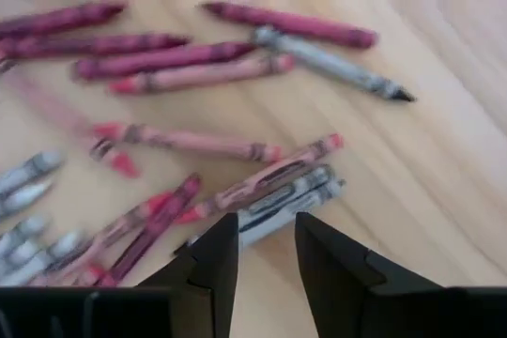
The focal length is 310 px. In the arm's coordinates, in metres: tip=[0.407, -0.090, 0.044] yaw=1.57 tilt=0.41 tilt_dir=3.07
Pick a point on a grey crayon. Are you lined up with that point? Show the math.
Grey crayon: at (46, 161)
Spot straight below the gripper: (261, 212)
Offset right in the picture ≈ -0.103 m
Offset up in the picture ≈ 0.025 m
Picture right, in the arm's axes = (cos(yaw), sin(yaw)) = (cos(1.57), sin(1.57)) = (0.001, 1.000)
Picture up, in the arm's axes = (-sin(yaw), cos(yaw)) = (-1.000, 0.001)
Move = offset right × picture right + offset up × picture up = -0.103 × (0.001, 1.000) + 0.025 × (-1.000, 0.001) = (-0.025, -0.103) m
Target = tip + move = (0.407, -0.090) + (-0.025, -0.103) = (0.382, -0.193) m
Length of the move = √((-0.025)² + (-0.103)²) = 0.106 m
Lined up (within 0.02 m)? 0.106 ≥ 0.02, so no
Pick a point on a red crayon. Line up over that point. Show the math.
Red crayon: at (121, 66)
Spot straight below the gripper: (261, 212)
Offset right in the picture ≈ -0.068 m
Offset up in the picture ≈ 0.071 m
Picture right, in the arm's axes = (cos(yaw), sin(yaw)) = (cos(1.57), sin(1.57)) = (0.001, 1.000)
Picture up, in the arm's axes = (-sin(yaw), cos(yaw)) = (-1.000, 0.001)
Move = offset right × picture right + offset up × picture up = -0.068 × (0.001, 1.000) + 0.071 × (-1.000, 0.001) = (-0.071, -0.068) m
Target = tip + move = (0.407, -0.090) + (-0.071, -0.068) = (0.336, -0.158) m
Length of the move = √((-0.071)² + (-0.068)²) = 0.098 m
Lined up before the move (within 0.02 m)? 0.098 ≥ 0.02, so no
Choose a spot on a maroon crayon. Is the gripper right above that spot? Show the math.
Maroon crayon: at (33, 47)
Spot straight below the gripper: (261, 212)
Offset right in the picture ≈ -0.110 m
Offset up in the picture ≈ 0.079 m
Picture right, in the arm's axes = (cos(yaw), sin(yaw)) = (cos(1.57), sin(1.57)) = (0.001, 1.000)
Picture up, in the arm's axes = (-sin(yaw), cos(yaw)) = (-1.000, 0.001)
Move = offset right × picture right + offset up × picture up = -0.110 × (0.001, 1.000) + 0.079 × (-1.000, 0.001) = (-0.079, -0.110) m
Target = tip + move = (0.407, -0.090) + (-0.079, -0.110) = (0.328, -0.200) m
Length of the move = √((-0.079)² + (-0.110)²) = 0.135 m
Lined up (within 0.02 m)? 0.135 ≥ 0.02, so no
